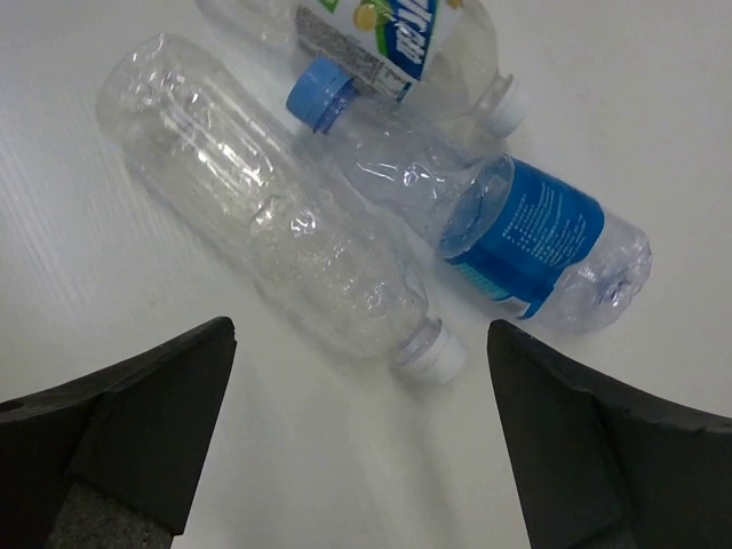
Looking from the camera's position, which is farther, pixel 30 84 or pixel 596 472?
pixel 30 84

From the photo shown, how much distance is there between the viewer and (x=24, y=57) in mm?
227

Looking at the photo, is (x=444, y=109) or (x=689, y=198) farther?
(x=689, y=198)

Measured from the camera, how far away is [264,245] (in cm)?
23.1

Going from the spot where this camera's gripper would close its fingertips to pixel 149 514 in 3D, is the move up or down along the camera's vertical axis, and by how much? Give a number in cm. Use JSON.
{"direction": "down", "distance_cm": 3.3}

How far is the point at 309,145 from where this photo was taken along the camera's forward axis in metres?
0.259

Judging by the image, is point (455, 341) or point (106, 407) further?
point (455, 341)

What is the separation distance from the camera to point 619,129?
30.8cm

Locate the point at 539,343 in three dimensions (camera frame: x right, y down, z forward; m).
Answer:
(0.043, 0.019, 0.119)

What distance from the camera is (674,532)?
0.060 metres

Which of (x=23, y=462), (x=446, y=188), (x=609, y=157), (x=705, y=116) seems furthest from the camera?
(x=705, y=116)

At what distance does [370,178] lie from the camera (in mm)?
233

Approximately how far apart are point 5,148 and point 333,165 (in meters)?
0.166

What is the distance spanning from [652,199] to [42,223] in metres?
0.375

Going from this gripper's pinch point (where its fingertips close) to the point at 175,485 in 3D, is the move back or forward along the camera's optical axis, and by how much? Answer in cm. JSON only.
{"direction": "back", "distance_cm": 4.2}

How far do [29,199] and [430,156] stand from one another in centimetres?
20.4

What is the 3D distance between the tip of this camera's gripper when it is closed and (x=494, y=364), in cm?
4.5

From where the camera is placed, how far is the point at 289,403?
250mm

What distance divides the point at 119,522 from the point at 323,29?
21.1 cm

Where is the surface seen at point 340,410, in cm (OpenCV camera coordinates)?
(-2.1, 7.9, 25.7)

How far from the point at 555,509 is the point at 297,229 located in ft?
0.551

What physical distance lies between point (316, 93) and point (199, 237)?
100 millimetres

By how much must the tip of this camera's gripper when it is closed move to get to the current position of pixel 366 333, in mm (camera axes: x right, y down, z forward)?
(1, 12, 76)

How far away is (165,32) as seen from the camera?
0.799 feet

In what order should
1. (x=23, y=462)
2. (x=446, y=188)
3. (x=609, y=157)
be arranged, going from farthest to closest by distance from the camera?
(x=609, y=157), (x=446, y=188), (x=23, y=462)

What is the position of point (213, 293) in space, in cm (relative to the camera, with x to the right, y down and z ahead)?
(-8.9, 1.2, 24.4)

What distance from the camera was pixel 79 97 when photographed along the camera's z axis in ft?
0.762
